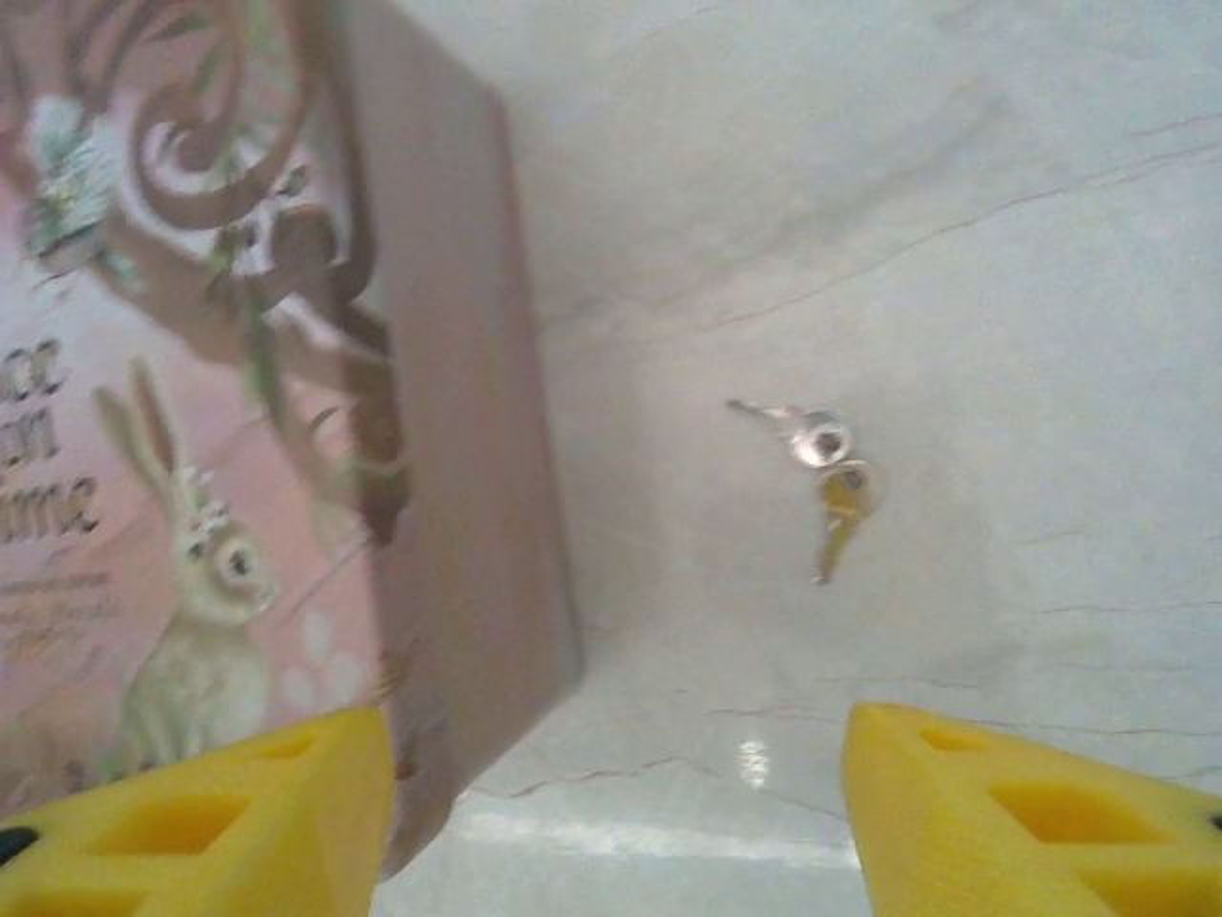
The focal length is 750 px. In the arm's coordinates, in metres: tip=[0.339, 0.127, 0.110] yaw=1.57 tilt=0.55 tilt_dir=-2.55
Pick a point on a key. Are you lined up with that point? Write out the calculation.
Key: pixel (841, 507)
Spot straight below the gripper: (741, 596)
Gap right in the image ≈ 0.024 m
Gap up in the image ≈ 0.022 m
Image right, in the arm's axes = (cos(yaw), sin(yaw)) = (cos(1.57), sin(1.57)) = (0.001, 1.000)
Image up, in the arm's axes = (-sin(yaw), cos(yaw)) = (-1.000, 0.001)
Move = gap right × image right + gap up × image up = 0.024 × (0.001, 1.000) + 0.022 × (-1.000, 0.001) = (-0.022, 0.024) m
Target = tip + move = (0.339, 0.127) + (-0.022, 0.024) = (0.317, 0.151) m
Distance to move = √((-0.022)² + 0.024²) = 0.033 m
Lined up (within 0.02 m)? 0.033 ≥ 0.02, so no
